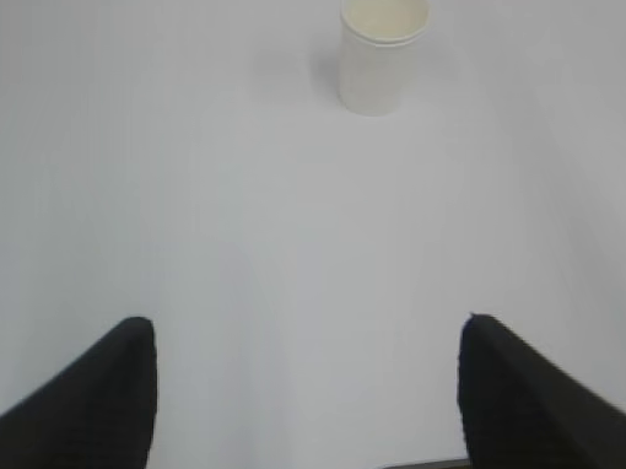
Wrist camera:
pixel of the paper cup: [382, 46]
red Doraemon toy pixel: not in the image
